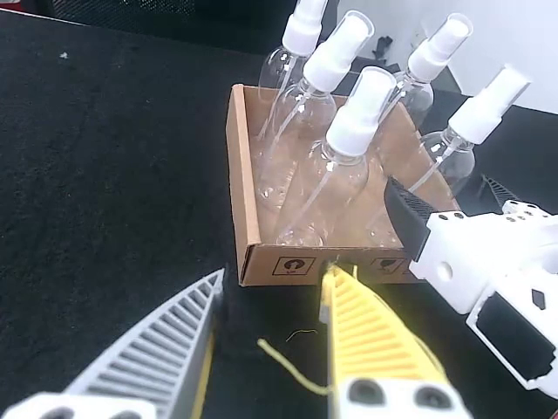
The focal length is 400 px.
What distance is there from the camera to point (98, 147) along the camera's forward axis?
0.322 m

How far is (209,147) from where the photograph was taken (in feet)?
1.143

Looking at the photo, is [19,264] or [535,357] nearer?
[535,357]

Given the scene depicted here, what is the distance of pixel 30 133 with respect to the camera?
1.038 feet

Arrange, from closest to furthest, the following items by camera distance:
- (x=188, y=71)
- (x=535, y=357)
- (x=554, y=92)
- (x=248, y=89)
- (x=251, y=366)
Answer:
(x=535, y=357) < (x=251, y=366) < (x=248, y=89) < (x=188, y=71) < (x=554, y=92)

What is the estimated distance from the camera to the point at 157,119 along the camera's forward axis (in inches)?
14.04

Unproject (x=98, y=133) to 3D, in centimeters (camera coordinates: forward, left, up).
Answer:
(33.1, 14.3, 5.9)

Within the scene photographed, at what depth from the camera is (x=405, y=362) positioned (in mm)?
88

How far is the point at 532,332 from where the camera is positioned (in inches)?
6.36

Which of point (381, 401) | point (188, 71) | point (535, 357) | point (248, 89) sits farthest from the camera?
point (188, 71)

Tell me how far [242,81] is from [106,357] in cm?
36.9

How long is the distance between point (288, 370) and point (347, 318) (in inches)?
6.02

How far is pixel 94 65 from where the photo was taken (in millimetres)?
383

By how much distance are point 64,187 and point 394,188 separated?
233 millimetres

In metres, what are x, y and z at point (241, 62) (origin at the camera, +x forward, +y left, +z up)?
(0.439, 0.031, 0.157)

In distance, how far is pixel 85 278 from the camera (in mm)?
253

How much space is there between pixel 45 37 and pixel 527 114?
561 mm

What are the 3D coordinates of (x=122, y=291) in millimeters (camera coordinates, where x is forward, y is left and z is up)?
(253, 94, -55)

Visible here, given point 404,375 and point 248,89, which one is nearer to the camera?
point 404,375

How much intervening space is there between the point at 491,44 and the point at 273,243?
3.748 feet

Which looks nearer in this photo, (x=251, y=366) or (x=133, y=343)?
(x=133, y=343)

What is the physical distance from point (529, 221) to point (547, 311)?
2.25 inches

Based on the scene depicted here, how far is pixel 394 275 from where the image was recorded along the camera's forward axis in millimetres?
274
